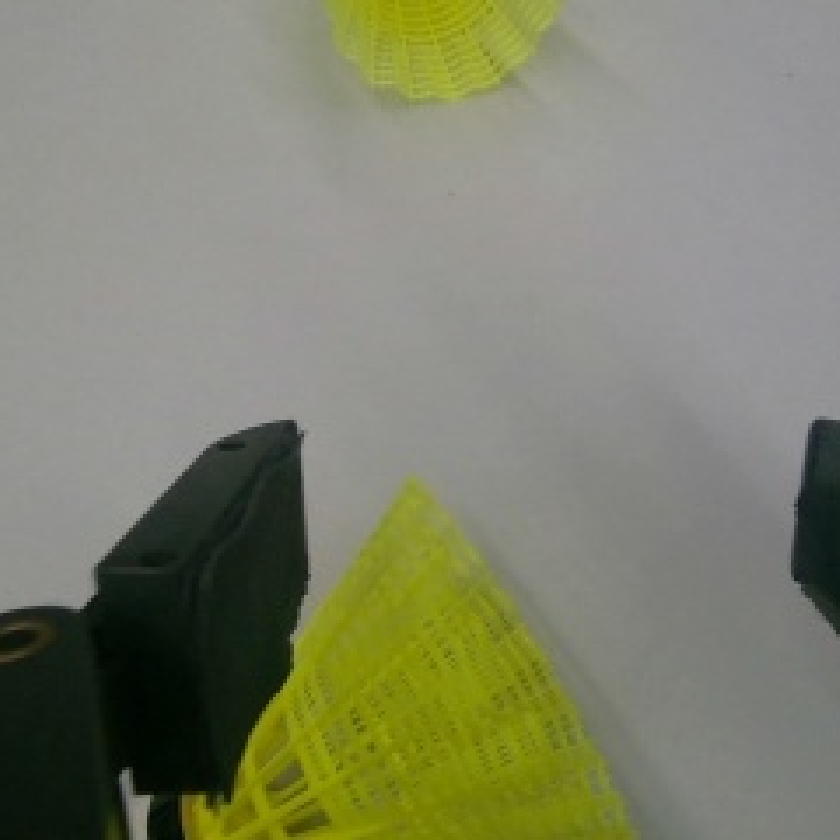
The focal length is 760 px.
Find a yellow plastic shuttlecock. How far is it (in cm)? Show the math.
Location: (432, 47)
Endpoints: (341, 49), (533, 49)
Size in pixels = 533 - 341 = 192 px
Real size ~ 5.4 cm
Depth = focal length * real size / size in pixels = 760 * 5.4 / 192 = 21.4 cm
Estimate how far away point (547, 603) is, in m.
0.156
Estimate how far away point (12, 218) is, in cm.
19.0
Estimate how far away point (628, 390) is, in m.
0.180
